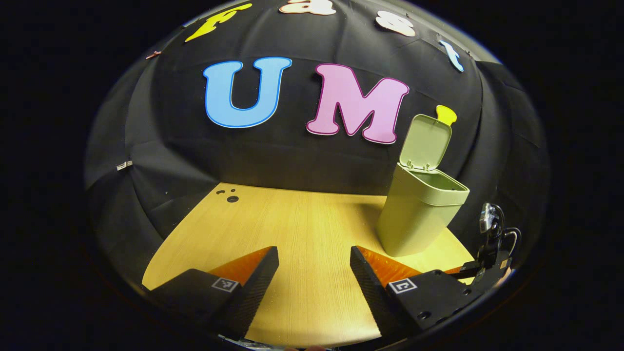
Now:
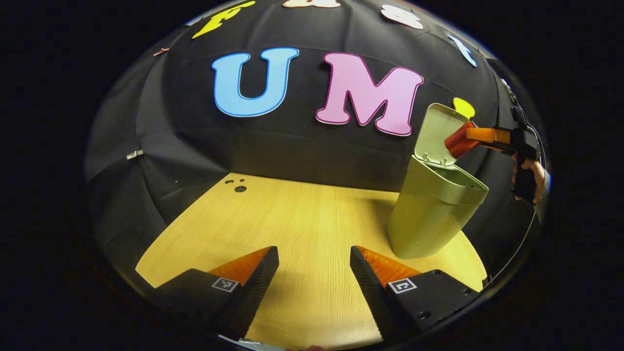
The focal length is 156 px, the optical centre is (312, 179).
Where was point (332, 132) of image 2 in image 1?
[322, 142]
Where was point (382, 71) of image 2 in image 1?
[371, 82]
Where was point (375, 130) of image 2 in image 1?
[362, 139]
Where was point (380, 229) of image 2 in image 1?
[370, 231]
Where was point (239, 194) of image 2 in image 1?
[231, 204]
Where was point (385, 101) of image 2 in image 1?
[372, 112]
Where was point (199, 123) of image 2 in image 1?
[190, 132]
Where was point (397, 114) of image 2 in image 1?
[382, 124]
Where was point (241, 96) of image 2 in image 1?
[233, 107]
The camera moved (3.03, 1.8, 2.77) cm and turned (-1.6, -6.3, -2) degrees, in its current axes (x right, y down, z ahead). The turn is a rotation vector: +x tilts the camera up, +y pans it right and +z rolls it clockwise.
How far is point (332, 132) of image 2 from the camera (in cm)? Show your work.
Match in image 1: (322, 142)
Lens distortion: too large to triangulate
Depth ~ 51.0 cm
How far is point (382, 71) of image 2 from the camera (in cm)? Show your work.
Match in image 1: (371, 82)
Lens distortion: too large to triangulate
Depth ~ 34.8 cm
